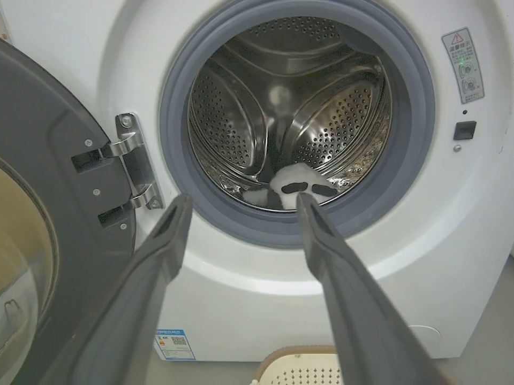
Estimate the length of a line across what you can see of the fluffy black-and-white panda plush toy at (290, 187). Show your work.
True size ≈ 16.4 cm
Opposite edges: (243, 199), (326, 179)
Apparent size = √((326 - 243)² + (199 - 179)²) = 85 px
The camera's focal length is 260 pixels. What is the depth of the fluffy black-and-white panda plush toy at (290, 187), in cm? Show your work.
Depth = focal length × true size / apparent size = 260 × 16.4 / 85 = 50.2 cm
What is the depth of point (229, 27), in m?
0.275
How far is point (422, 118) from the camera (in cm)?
29.9
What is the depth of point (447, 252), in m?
0.363
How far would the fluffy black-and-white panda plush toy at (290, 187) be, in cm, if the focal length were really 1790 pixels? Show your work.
Depth = focal length × true size / apparent size = 1790 × 16.4 / 85 = 345.4 cm
